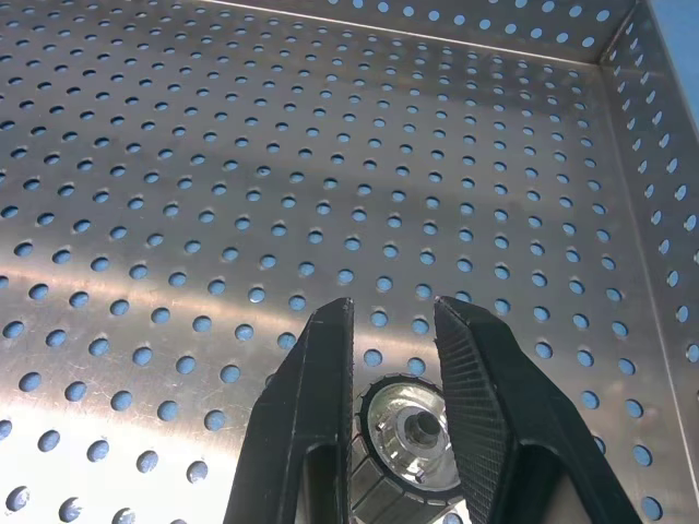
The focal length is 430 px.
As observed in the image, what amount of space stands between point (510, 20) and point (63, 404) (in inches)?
11.41

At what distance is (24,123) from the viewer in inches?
7.80

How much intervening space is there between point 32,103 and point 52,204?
2.78 inches

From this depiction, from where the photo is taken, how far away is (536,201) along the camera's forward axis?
20.1cm

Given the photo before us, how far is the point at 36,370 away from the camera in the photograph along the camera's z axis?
0.140 metres

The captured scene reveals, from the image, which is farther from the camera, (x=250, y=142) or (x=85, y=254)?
(x=250, y=142)

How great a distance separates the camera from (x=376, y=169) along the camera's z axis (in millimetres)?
203

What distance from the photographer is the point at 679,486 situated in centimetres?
13.9

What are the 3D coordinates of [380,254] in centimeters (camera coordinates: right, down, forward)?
(1.5, -0.3, 17.8)

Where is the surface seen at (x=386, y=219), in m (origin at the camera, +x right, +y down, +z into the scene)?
(0.018, -0.018, 0.188)

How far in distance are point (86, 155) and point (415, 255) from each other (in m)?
0.152

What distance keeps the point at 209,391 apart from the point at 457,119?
179 millimetres

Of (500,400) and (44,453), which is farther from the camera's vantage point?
(44,453)

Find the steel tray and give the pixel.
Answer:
(329,164)

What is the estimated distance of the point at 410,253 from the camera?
17.9 cm

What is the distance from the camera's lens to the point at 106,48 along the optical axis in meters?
0.232

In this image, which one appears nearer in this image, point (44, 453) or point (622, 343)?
point (44, 453)

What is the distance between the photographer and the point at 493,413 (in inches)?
2.56
